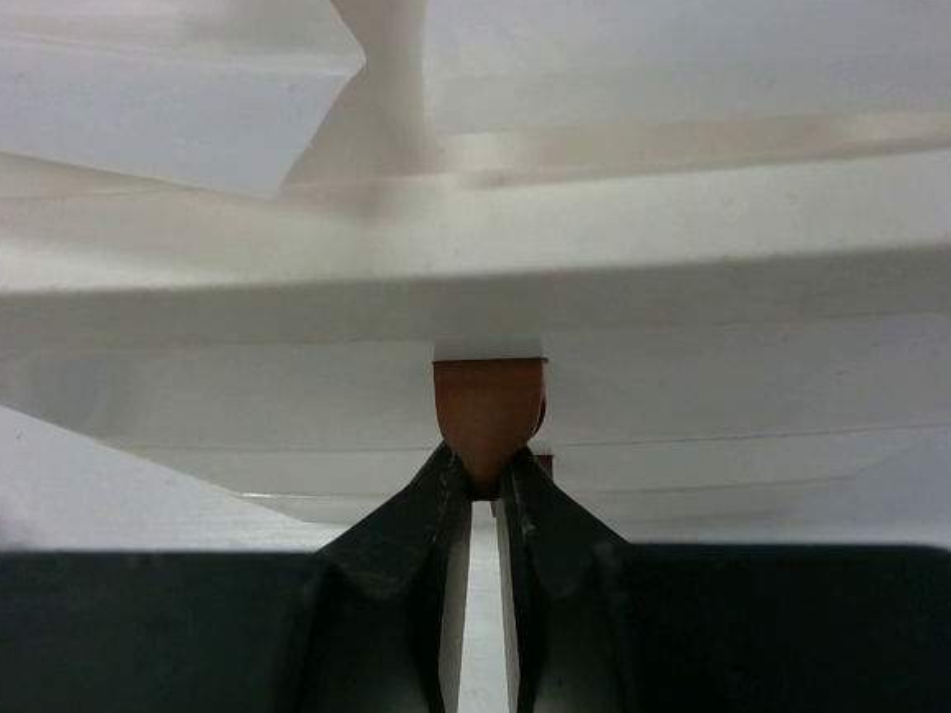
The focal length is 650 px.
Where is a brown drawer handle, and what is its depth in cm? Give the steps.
Pixel: (488, 409)
Edge pixels: (489, 360), (489, 498)
Span in pixels = 498 − 360 = 138 px
True span ≈ 2.6 cm
Depth = focal length × true span / span in pixels = 650 × 2.6 / 138 = 12.2 cm
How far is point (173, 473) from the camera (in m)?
0.34
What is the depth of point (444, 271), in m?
0.09
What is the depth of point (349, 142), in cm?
8.9
